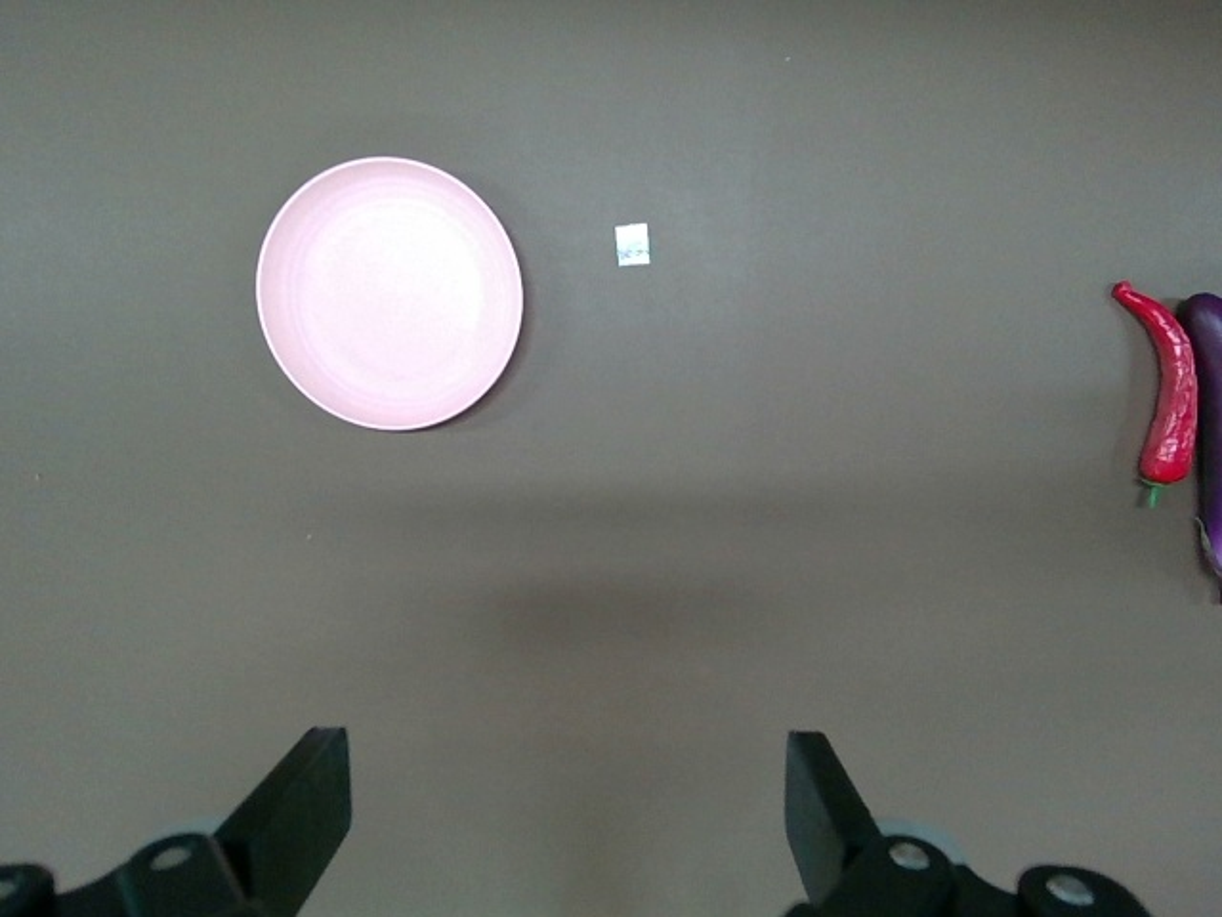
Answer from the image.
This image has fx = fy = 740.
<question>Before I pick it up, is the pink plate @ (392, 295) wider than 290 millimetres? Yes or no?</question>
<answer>no</answer>
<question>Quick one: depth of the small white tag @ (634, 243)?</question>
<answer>56.1 centimetres</answer>
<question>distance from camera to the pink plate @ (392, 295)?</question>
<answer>56.7 centimetres</answer>
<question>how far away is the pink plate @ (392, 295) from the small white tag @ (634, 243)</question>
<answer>19.0 centimetres</answer>
